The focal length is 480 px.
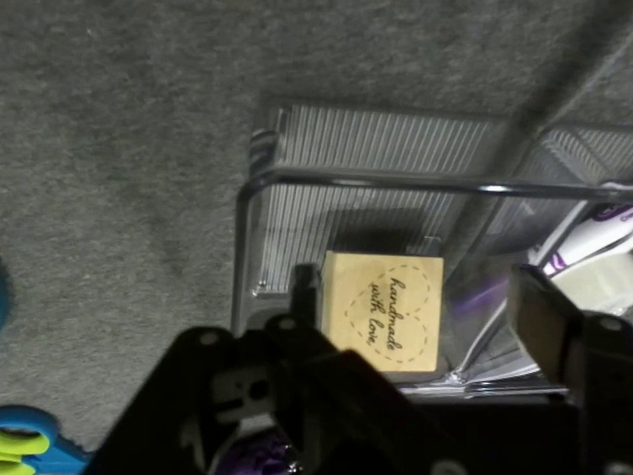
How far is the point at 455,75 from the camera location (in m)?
0.17

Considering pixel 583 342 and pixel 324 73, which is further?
pixel 324 73

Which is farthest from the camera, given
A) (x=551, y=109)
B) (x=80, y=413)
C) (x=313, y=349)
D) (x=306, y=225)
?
(x=80, y=413)

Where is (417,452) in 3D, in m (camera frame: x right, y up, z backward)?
(0.015, -0.032, -0.072)

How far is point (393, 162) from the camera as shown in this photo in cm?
19.5

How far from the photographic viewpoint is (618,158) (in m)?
0.21

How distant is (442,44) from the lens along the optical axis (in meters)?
0.16

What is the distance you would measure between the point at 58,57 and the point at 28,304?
0.428 feet

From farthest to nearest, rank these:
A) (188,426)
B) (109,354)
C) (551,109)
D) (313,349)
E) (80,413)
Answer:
1. (80,413)
2. (109,354)
3. (551,109)
4. (313,349)
5. (188,426)

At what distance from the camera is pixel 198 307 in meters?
0.25

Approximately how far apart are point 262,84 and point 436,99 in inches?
2.50

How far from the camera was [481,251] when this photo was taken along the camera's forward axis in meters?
0.23

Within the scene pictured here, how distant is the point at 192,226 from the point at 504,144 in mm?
134

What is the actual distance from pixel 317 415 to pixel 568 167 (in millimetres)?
167

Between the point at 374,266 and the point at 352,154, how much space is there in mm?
47

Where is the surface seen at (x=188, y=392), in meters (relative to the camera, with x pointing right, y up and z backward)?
(-0.025, -0.031, -0.096)

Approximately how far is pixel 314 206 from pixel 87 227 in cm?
9.4

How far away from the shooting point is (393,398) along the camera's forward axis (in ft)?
0.29

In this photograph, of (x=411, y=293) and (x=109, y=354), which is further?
(x=109, y=354)

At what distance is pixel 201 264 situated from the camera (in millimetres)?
226

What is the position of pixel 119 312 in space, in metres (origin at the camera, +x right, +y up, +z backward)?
(-0.098, -0.037, -0.244)

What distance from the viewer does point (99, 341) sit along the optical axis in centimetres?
25.9

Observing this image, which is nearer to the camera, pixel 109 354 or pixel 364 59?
pixel 364 59
